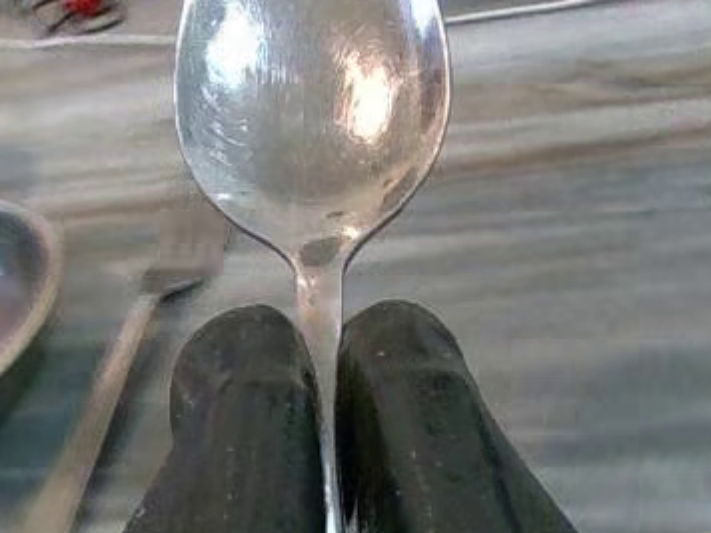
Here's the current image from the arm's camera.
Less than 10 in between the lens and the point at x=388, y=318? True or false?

True

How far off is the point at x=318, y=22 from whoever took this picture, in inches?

Roughly 5.0 in

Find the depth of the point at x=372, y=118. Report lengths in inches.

Roughly 4.9 in

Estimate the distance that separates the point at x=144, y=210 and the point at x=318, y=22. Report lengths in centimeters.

Roughly 18.7 cm

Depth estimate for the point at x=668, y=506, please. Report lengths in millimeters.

Roughly 170 mm

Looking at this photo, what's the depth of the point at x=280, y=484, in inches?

Roughly 2.5 in

